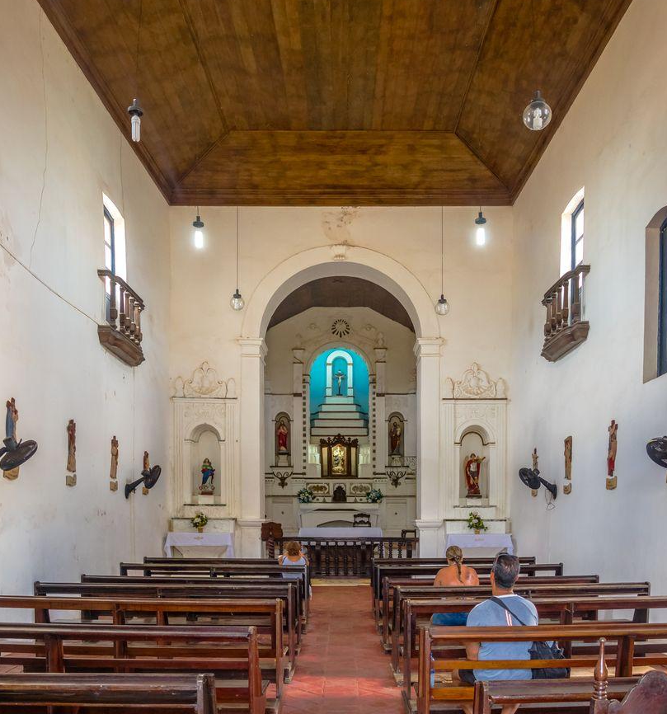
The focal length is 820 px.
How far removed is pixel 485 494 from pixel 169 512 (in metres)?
6.25

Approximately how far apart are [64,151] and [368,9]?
4.52 metres

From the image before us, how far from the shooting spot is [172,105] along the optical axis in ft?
43.3

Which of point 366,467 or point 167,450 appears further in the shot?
point 366,467

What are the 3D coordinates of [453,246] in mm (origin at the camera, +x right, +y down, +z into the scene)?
(2421, -2232, 16394)

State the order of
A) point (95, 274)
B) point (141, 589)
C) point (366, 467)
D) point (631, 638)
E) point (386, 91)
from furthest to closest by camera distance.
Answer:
point (366, 467), point (386, 91), point (95, 274), point (141, 589), point (631, 638)

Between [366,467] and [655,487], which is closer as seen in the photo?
[655,487]

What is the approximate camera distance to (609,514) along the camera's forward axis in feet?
32.0

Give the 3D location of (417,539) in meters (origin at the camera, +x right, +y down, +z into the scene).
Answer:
(1.60, 3.47, 15.56)

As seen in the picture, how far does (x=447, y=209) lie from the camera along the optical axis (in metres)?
16.4

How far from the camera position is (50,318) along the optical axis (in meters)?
9.47

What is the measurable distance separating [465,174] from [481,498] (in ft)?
20.9

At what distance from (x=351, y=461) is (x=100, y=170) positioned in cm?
1507

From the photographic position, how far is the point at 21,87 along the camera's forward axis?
873cm

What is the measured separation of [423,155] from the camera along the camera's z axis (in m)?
15.4

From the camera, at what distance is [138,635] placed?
5.02 metres

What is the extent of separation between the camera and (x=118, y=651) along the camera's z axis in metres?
5.85

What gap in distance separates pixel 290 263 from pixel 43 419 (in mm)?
7995

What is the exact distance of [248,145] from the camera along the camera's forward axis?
15.3 metres

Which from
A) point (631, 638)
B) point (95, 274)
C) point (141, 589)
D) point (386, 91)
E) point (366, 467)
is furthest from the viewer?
point (366, 467)

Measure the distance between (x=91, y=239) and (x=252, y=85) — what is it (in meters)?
4.12

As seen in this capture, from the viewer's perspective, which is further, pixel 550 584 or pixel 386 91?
pixel 386 91

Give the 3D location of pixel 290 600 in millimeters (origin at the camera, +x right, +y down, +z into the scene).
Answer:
(-420, 2385, 8010)
